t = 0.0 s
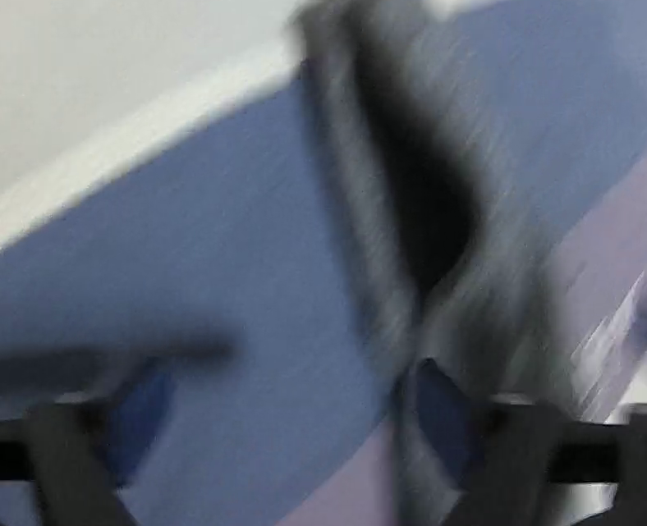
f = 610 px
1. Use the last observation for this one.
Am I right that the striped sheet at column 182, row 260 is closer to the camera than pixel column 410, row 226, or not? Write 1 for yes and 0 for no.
1
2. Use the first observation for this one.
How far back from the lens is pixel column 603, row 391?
393 millimetres
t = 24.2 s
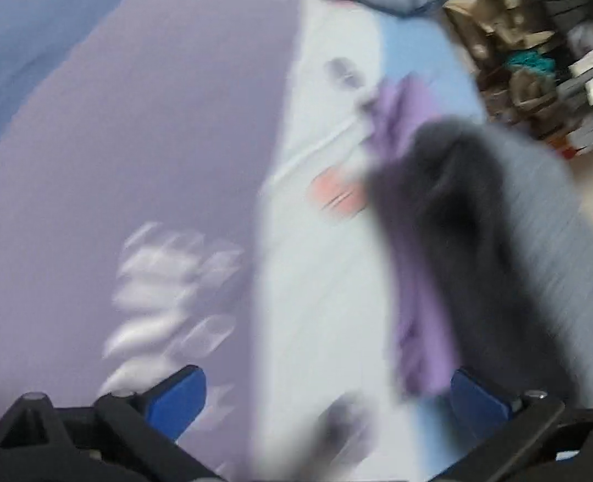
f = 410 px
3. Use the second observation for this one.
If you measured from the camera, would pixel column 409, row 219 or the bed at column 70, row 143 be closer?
the bed at column 70, row 143
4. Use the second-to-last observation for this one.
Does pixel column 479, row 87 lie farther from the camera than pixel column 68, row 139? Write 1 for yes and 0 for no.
1
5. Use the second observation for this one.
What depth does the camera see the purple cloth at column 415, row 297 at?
239 millimetres
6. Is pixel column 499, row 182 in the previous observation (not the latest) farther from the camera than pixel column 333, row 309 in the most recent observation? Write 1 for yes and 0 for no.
1
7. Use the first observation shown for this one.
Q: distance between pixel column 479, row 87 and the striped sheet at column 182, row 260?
171 millimetres
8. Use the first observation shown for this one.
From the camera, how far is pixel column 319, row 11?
211 millimetres
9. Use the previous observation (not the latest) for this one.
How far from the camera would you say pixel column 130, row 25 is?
165 millimetres
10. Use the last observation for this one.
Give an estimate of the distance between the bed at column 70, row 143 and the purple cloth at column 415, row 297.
209 millimetres
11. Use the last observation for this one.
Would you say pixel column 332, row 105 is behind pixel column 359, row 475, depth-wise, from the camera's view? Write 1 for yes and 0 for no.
1
